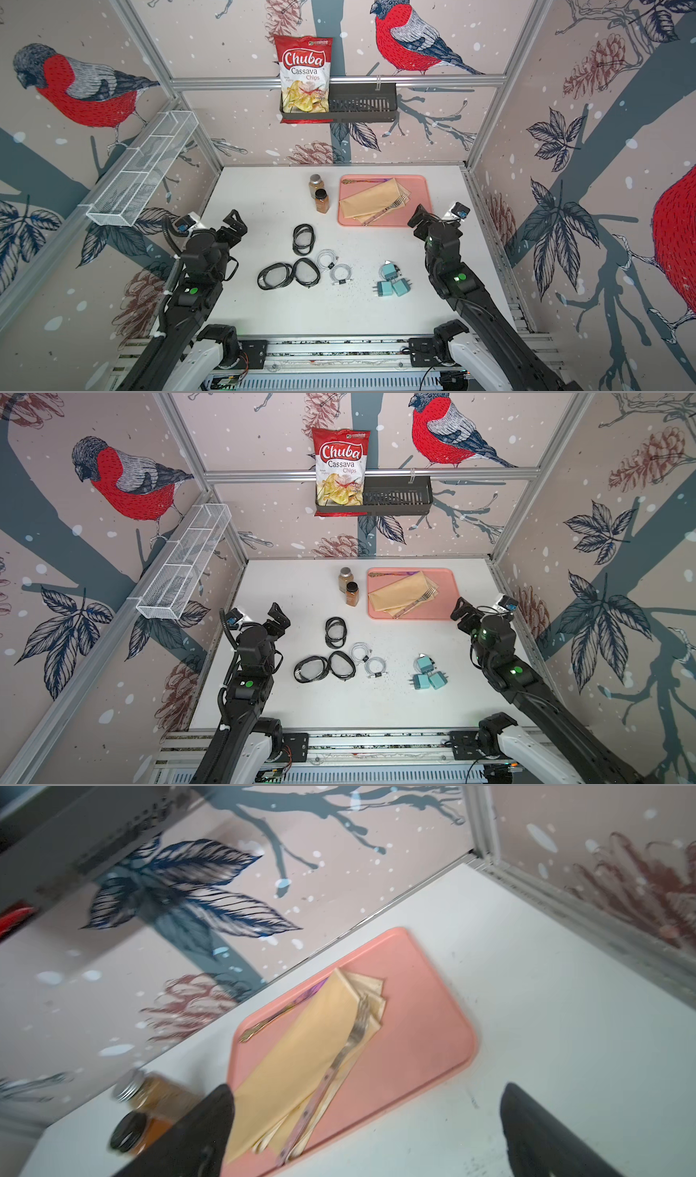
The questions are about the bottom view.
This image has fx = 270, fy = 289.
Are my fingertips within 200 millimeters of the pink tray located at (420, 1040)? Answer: no
